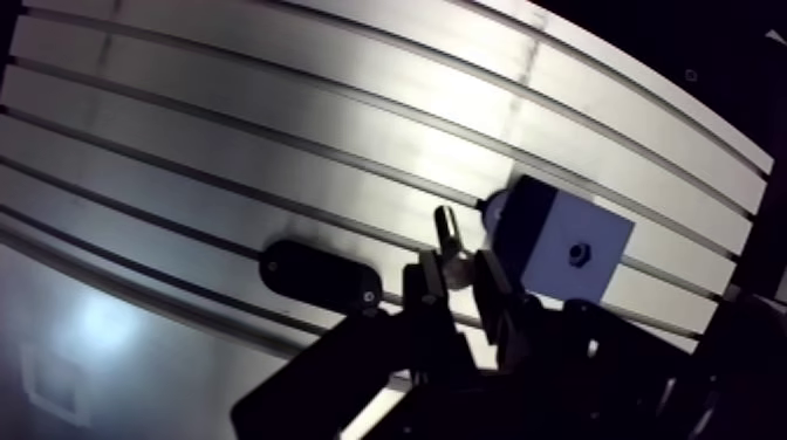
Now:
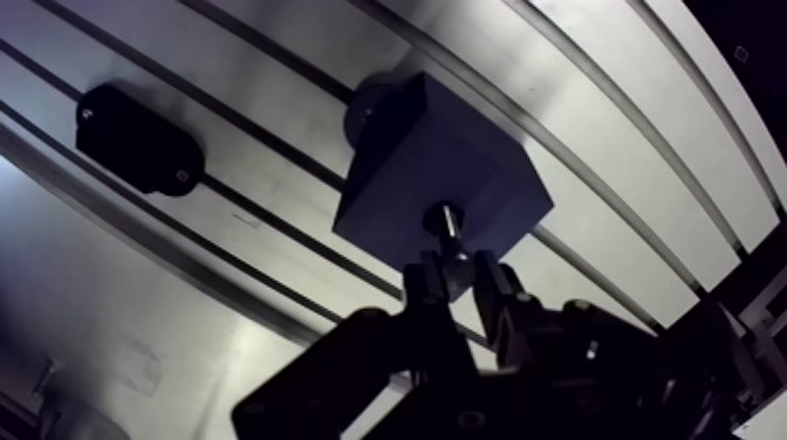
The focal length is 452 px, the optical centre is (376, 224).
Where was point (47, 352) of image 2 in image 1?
out of view
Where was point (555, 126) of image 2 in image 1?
[609, 183]
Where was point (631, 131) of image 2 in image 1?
[653, 167]
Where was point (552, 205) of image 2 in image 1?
[635, 224]
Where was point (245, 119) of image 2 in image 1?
[407, 243]
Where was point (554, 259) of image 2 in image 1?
[634, 273]
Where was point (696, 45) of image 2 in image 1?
[671, 94]
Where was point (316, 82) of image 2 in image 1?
[457, 201]
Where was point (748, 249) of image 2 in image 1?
[754, 212]
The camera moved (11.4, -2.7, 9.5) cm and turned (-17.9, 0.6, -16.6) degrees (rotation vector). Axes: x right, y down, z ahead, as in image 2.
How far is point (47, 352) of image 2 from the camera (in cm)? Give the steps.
Same point in image 1: out of view, so can't triangulate
Depth ≈ 39.8 cm
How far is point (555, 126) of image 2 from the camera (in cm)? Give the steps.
Same point in image 1: (609, 183)
Lens distortion: too large to triangulate
Depth ≈ 24.5 cm
